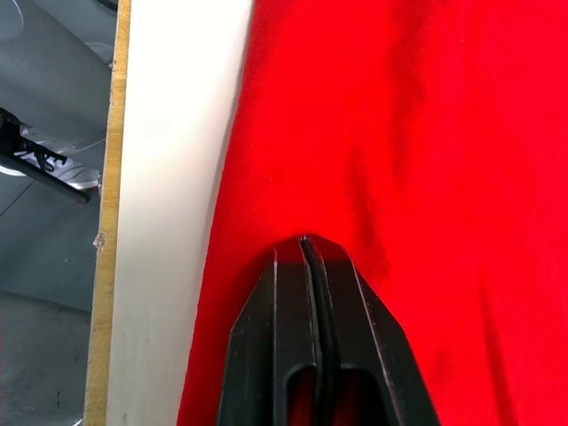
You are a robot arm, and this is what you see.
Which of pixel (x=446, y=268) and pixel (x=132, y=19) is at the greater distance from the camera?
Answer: pixel (x=132, y=19)
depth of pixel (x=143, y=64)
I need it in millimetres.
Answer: 121
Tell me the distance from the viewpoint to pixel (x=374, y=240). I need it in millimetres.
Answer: 97
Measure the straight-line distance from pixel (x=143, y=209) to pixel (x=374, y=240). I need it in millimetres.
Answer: 69
